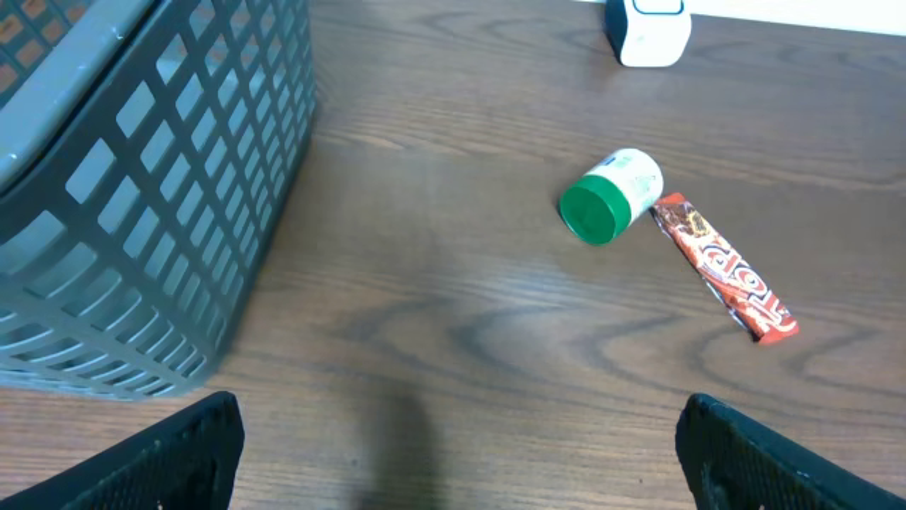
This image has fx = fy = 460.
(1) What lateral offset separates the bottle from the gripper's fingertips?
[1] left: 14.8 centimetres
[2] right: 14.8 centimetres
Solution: [2] right: 14.8 centimetres
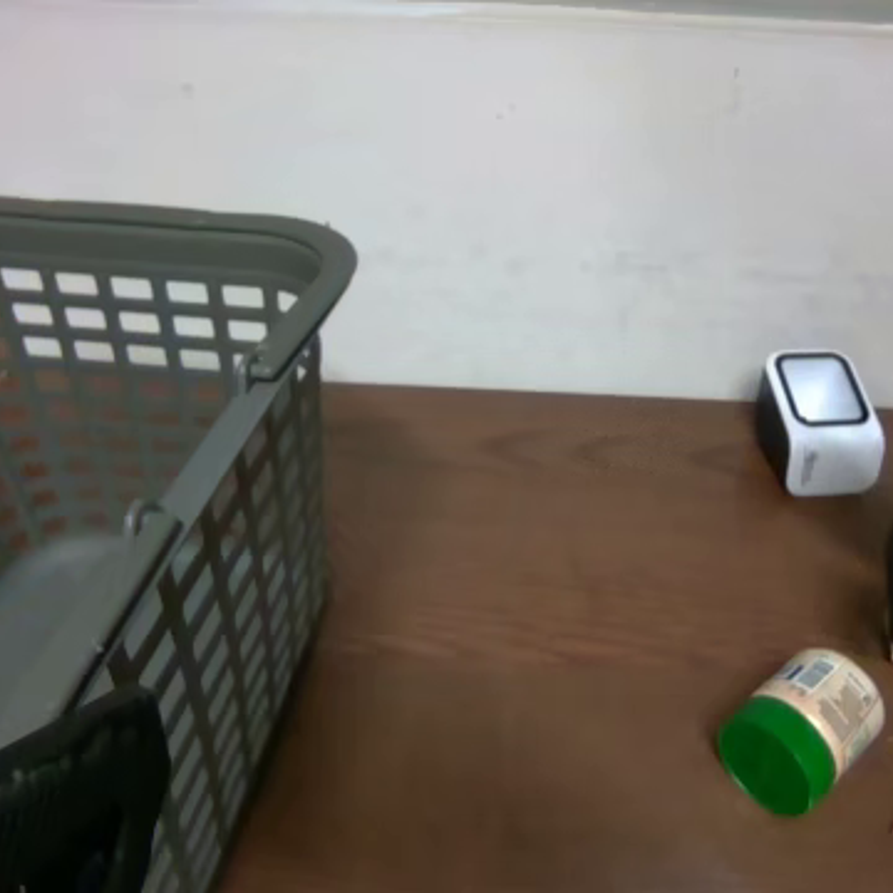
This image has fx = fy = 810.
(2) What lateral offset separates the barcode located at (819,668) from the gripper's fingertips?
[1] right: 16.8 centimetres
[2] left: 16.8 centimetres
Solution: [1] right: 16.8 centimetres
